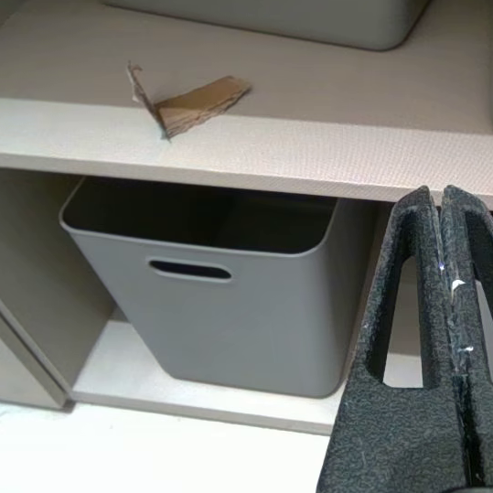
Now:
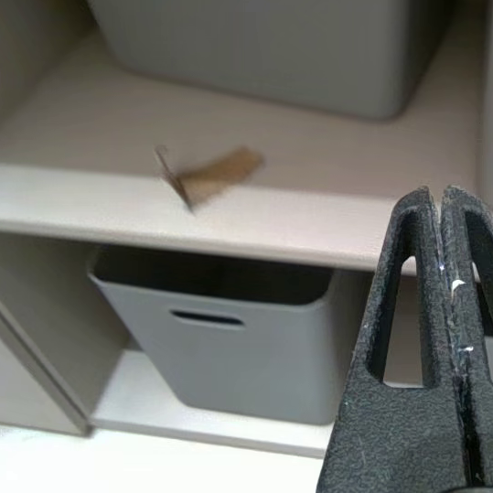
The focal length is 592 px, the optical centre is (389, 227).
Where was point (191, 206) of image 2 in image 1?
[169, 133]
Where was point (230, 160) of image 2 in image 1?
[215, 88]
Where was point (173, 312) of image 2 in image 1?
[152, 263]
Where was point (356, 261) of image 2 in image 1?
[354, 190]
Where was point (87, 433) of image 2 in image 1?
[66, 407]
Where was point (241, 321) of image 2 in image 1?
[228, 273]
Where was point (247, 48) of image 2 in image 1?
out of view
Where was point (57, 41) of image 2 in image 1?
out of view
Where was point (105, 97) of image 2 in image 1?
[79, 29]
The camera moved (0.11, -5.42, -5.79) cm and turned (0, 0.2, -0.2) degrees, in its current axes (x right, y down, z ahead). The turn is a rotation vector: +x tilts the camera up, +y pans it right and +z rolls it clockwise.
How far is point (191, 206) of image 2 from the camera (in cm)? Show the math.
Same point in image 1: (169, 133)
Lens distortion: small
Corrected for the turn = (169, 133) rotated by (0, -0.2, 0.2) degrees = (167, 132)
Shift in y = 132 - 206 = -74 px
Pixels from centre = 132 - 227 = -95 px
Depth = (focal length * move down - pixels from centre * move ahead) / shift = (592 * (-5.42) - (-95) * (-5.79)) / (-74) = (-3208.64 - 550.05) / (-74) = -3758.69 / (-74) = 50.8 cm
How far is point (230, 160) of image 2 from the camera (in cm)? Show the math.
Same point in image 1: (215, 88)
Lens distortion: small
Corrected for the turn = (215, 88) rotated by (0, -0.2, 0.2) degrees = (213, 87)
Shift in y = 87 - 160 = -73 px
Pixels from centre = 87 - 227 = -140 px
Depth = (focal length * move down - pixels from centre * move ahead) / shift = (592 * (-5.42) - (-140) * (-5.79)) / (-73) = (-3208.64 - 810.6) / (-73) = -4019.24 / (-73) = 55.1 cm
